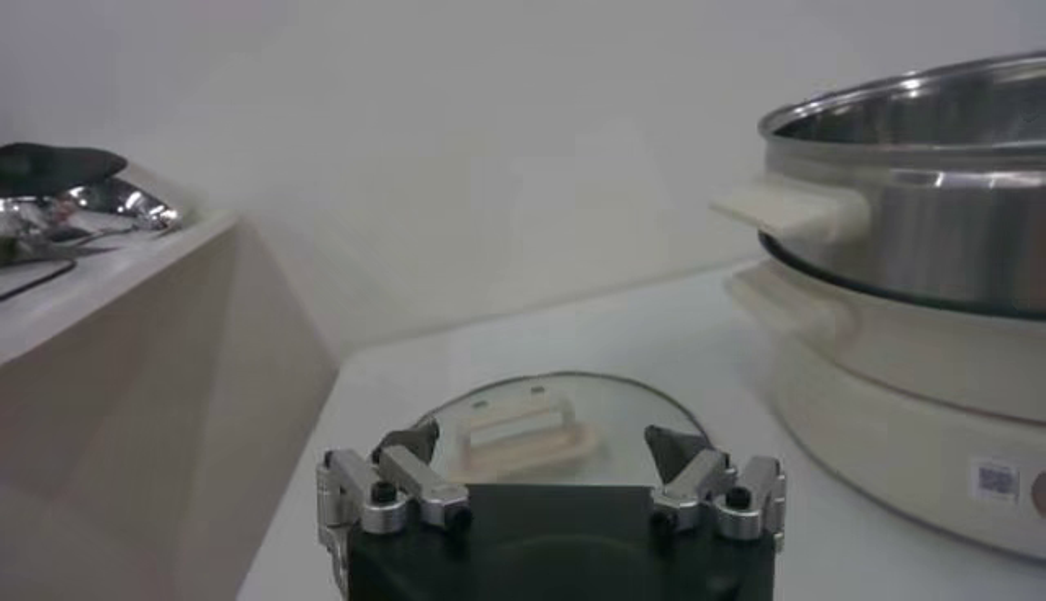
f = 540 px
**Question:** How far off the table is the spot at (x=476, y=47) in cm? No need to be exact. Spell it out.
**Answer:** thirty-one centimetres

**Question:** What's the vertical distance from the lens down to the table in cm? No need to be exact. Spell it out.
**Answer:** twenty-nine centimetres

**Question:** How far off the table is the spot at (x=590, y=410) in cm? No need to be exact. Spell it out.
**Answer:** zero centimetres

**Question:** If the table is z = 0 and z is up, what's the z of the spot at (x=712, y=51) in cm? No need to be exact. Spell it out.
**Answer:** twenty-five centimetres

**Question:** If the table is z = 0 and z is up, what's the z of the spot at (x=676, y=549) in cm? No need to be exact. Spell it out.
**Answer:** nineteen centimetres

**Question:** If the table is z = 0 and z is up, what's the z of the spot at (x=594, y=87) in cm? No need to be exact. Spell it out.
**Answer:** twenty-four centimetres

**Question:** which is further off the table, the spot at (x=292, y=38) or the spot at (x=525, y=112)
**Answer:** the spot at (x=292, y=38)

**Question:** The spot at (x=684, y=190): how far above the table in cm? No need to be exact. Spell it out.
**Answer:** eleven centimetres

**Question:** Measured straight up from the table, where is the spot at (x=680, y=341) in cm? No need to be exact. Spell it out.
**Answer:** zero centimetres

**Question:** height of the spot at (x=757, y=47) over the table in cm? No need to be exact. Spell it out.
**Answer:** twenty-five centimetres

